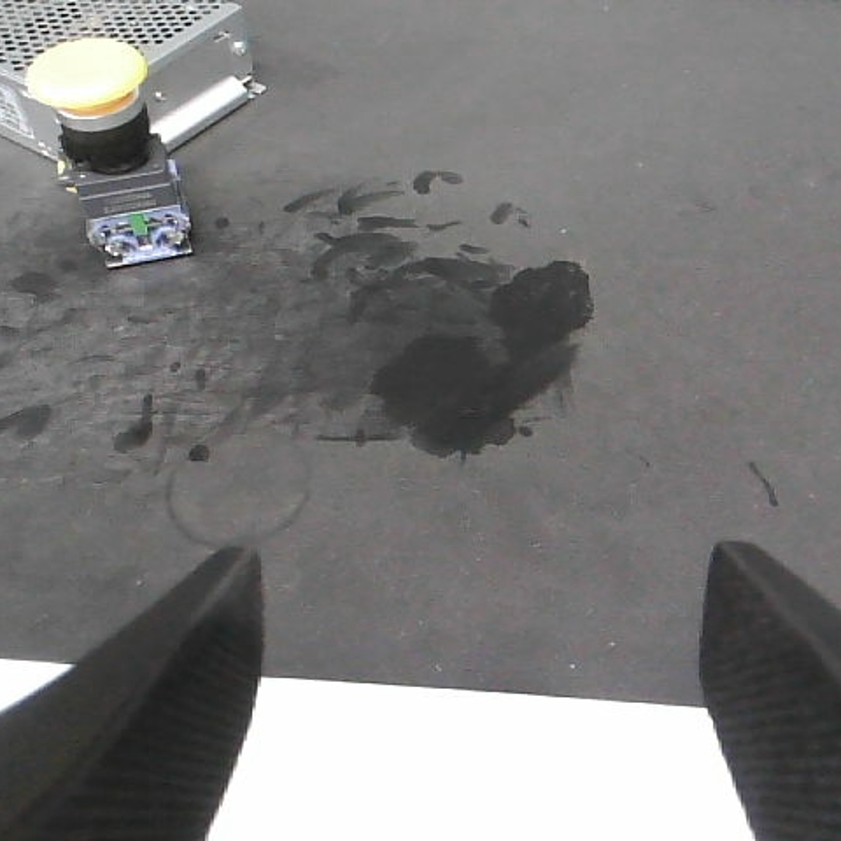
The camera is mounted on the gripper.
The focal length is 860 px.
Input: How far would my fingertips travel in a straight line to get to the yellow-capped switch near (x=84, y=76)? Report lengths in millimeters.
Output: ~257 mm.
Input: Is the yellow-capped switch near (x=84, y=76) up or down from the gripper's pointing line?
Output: Up.
